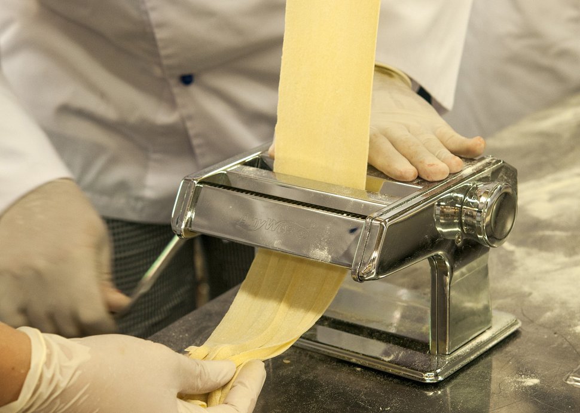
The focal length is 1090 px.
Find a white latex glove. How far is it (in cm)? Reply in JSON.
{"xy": [412, 133], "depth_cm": 98.3}
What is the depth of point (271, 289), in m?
0.909
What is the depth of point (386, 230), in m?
0.818
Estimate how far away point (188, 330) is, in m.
0.978
